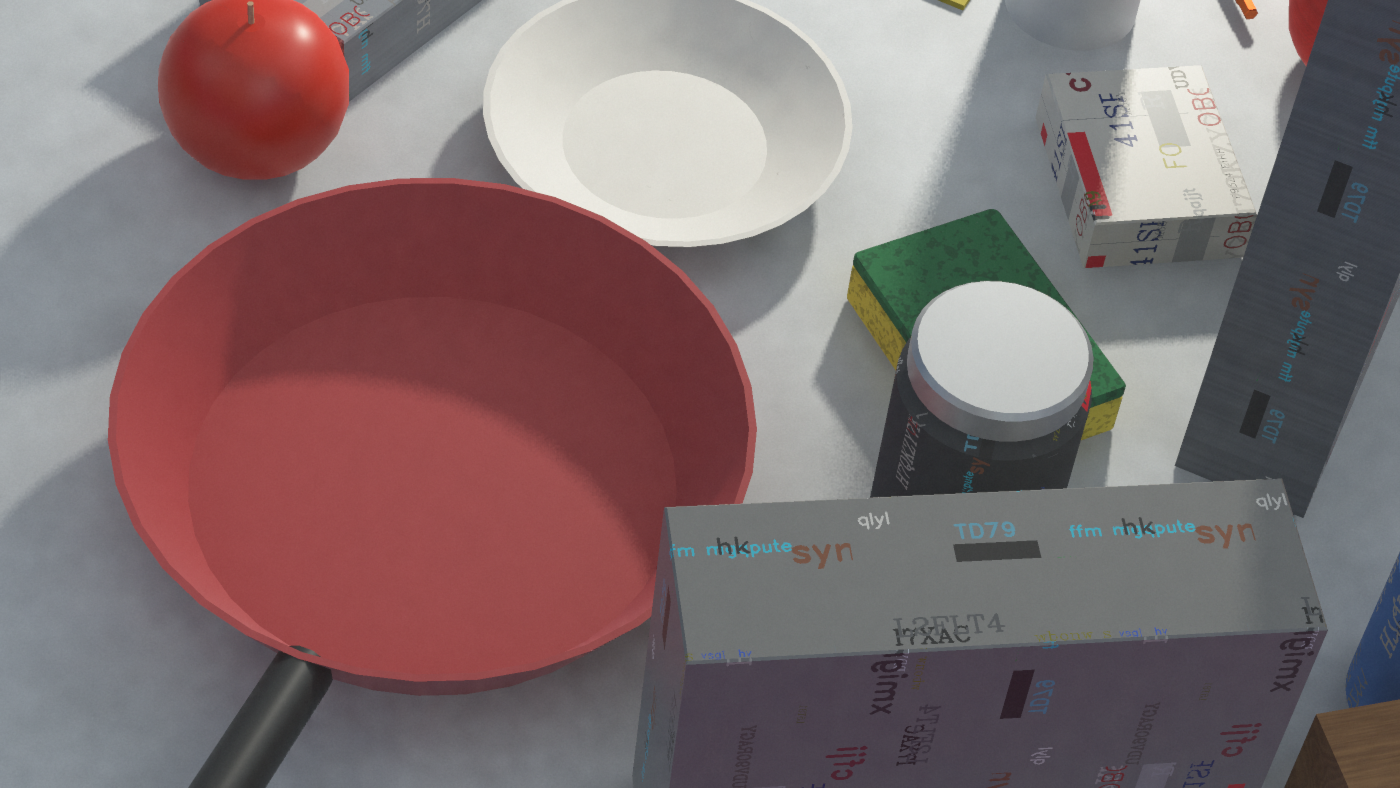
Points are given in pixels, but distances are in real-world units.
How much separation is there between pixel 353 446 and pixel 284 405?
0.034 meters

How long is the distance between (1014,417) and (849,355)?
0.194 metres

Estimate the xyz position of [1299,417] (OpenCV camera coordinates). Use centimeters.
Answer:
(22.7, 0.9, 113.3)

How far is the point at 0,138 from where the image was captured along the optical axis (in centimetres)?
124.5

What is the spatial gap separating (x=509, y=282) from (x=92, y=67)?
219 mm

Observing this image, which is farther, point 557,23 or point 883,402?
point 557,23

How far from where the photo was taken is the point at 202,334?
1.155m

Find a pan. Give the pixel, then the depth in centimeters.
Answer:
(421, 440), 115.7 centimeters

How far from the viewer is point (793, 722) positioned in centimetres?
94.4

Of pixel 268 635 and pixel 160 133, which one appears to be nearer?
pixel 268 635

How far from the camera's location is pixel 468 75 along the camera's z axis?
129.0 centimetres

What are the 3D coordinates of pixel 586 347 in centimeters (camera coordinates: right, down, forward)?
(-4.5, -1.9, 119.3)

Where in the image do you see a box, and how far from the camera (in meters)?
(1144, 166), 1.249 meters

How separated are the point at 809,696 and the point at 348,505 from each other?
0.266 m

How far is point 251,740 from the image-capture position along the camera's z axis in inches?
39.69

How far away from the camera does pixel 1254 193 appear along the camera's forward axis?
128.4cm

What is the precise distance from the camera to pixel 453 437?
1.159 metres

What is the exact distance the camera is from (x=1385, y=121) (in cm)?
101.6

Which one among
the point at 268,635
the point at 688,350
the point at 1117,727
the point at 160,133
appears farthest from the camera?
the point at 160,133
